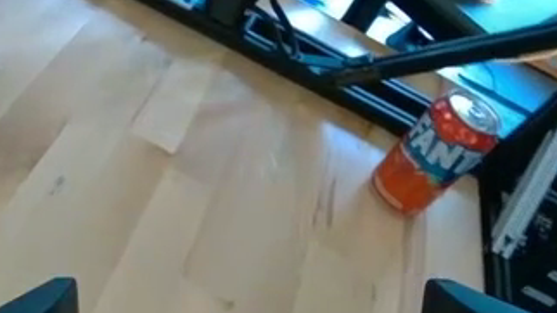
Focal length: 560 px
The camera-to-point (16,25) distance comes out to 51 cm.
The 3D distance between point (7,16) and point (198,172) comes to 24 cm.
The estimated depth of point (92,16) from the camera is 57 cm.
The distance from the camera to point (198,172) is 50 cm.
